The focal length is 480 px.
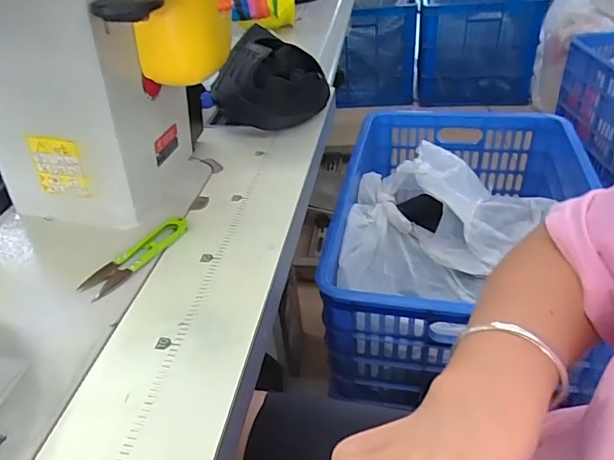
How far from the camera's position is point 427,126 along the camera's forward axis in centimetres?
104.8

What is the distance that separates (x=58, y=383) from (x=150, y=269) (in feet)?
0.40

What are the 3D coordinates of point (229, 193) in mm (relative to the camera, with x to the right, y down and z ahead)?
(-85, -40, 528)

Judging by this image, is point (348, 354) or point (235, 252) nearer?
point (235, 252)

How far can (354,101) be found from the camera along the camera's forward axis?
8.493 ft

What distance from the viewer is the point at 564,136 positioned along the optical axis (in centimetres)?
93.2

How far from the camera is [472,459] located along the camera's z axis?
0.21 metres

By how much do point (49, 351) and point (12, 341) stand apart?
0.096 ft

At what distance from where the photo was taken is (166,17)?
0.41m

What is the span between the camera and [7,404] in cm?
32.0

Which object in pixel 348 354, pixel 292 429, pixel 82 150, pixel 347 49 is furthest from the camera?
pixel 347 49

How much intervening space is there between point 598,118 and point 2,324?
4.672 feet

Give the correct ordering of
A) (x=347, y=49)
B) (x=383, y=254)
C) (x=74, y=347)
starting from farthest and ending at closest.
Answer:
(x=347, y=49) → (x=383, y=254) → (x=74, y=347)

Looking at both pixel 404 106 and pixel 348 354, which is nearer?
pixel 348 354

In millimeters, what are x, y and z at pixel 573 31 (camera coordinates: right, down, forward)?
(753, -560, 1349)

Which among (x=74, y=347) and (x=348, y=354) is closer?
(x=74, y=347)

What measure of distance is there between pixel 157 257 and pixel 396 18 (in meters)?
2.20

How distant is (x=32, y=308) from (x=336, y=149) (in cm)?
172.5

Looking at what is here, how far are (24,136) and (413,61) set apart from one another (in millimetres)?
2361

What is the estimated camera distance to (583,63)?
133.7cm

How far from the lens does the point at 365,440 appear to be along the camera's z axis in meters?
0.23

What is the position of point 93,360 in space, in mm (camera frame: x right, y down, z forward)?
(-159, 97, 355)

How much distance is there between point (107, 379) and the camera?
0.34 metres
